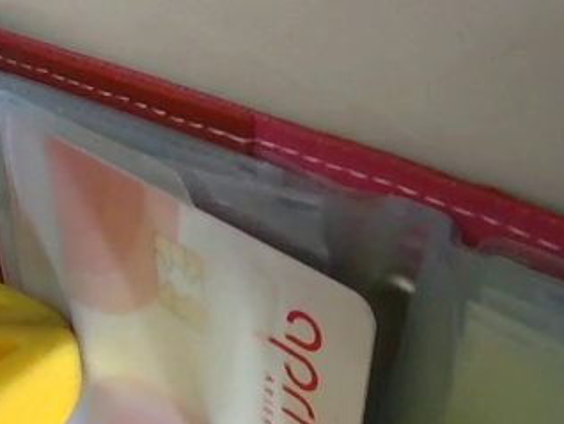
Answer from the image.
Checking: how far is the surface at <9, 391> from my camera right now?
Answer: 9.5 cm
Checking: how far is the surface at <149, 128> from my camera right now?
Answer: 8.7 cm
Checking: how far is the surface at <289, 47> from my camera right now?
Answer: 7.5 cm
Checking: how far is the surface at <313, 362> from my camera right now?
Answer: 7.4 cm
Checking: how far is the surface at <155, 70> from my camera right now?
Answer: 8.7 cm
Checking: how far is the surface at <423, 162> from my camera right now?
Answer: 7.2 cm
